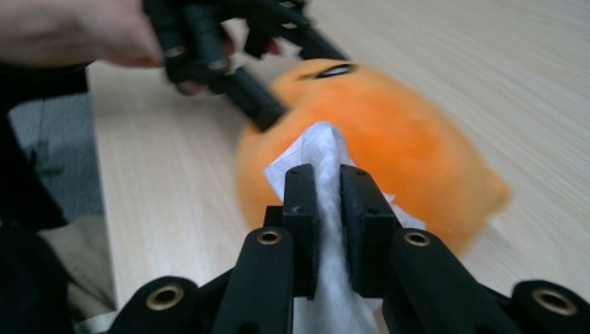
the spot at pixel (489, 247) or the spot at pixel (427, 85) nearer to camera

The spot at pixel (489, 247).

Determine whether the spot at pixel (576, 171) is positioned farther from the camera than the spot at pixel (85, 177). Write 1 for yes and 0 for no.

0

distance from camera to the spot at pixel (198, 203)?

Around 222 mm.

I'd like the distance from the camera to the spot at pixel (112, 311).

Around 260 mm.

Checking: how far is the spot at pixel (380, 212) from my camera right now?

Around 71 mm.

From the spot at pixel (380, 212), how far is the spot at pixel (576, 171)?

Around 234 mm.

